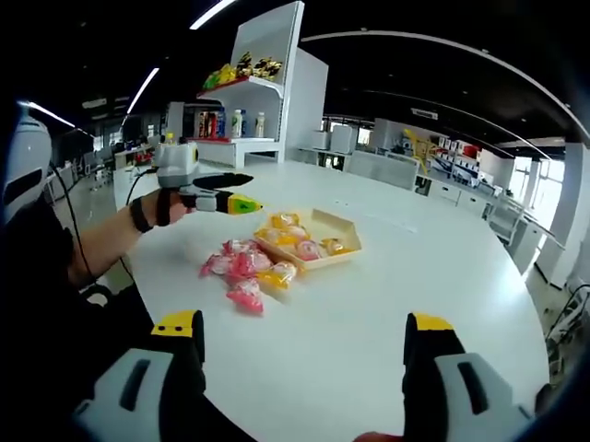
Q: Does point [327, 153] fall at a range of less than 520 cm from the camera? Return a boolean.
A: true
Q: Work out how far point [458, 248] is from the camera's viewpoint. (in cm)
A: About 42.8 cm.
Q: Along the optical axis, what's the offset from point [226, 354] to point [224, 67], in cm?
A: It's 76.5 cm deeper.
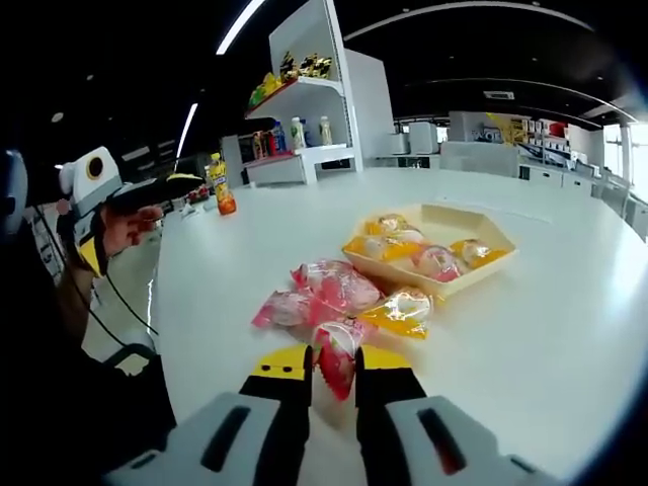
Q: Does point [386, 116] fall at a range of less than 400 cm from the camera? Return a boolean.
A: true
Q: Work out how far point [396, 303] is from the camera's viewpoint. (in cm)
A: About 15.5 cm.
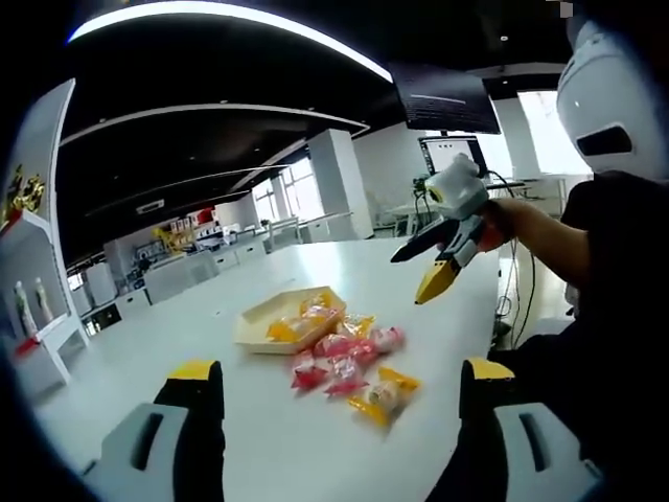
Q: Does point [508, 280] fall at a range of less than 280 cm from the camera? Return a boolean.
A: true
Q: Work out how far point [383, 251] is from the camera's viewpoint. (in cm)
A: About 74.3 cm.
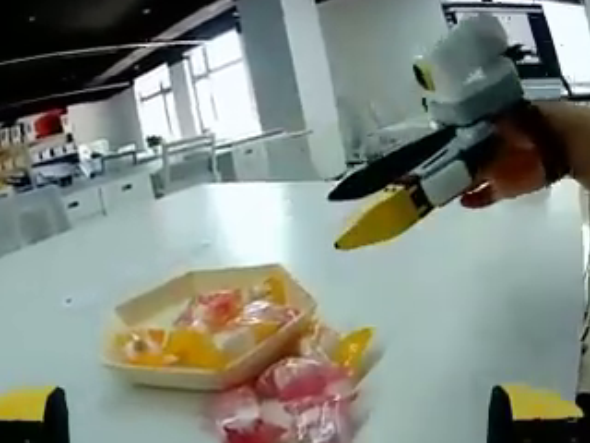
Q: Does point [480, 213] fall at a range of less than 30 cm from the camera? Return a boolean.
A: false
Q: Work out how far point [181, 98] is from the camera's viewpoint. (in cm)
A: About 515.2 cm.
